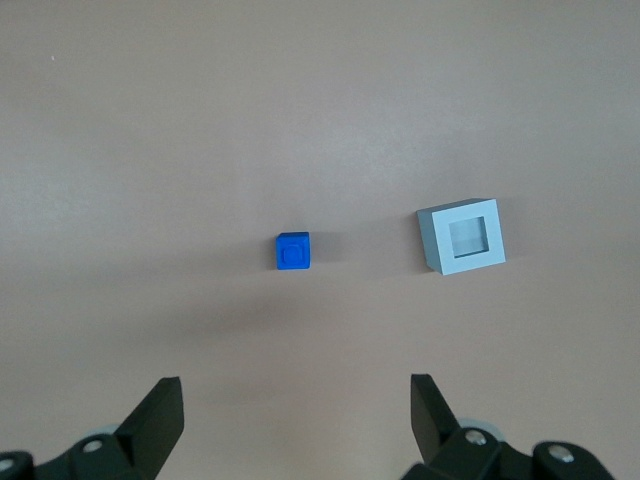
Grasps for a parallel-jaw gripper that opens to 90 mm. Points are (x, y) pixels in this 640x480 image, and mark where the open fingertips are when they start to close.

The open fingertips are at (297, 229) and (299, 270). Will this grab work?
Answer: Yes

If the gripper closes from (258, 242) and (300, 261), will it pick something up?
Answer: No

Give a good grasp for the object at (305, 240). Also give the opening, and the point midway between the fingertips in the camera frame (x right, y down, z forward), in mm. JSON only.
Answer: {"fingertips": [[271, 251], [317, 249]], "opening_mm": 67, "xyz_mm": [-44, 14, 563]}

